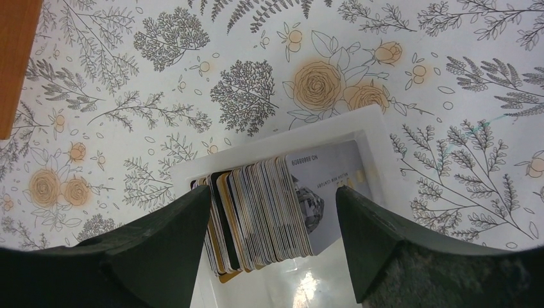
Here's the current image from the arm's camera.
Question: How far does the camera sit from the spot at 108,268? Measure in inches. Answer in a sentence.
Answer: In camera coordinates, the spot at 108,268 has a depth of 2.3 inches.

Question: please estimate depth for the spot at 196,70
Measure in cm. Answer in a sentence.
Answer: From where the picture was taken, the spot at 196,70 is about 24.0 centimeters away.

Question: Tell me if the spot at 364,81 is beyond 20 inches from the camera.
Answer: No

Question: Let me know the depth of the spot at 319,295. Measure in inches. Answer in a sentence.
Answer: The spot at 319,295 lies at roughly 8.5 inches from the camera.

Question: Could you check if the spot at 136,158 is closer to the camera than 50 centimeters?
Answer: Yes

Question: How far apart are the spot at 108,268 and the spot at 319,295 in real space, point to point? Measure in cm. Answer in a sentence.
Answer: distance from the spot at 108,268 to the spot at 319,295 is roughly 19.3 centimeters

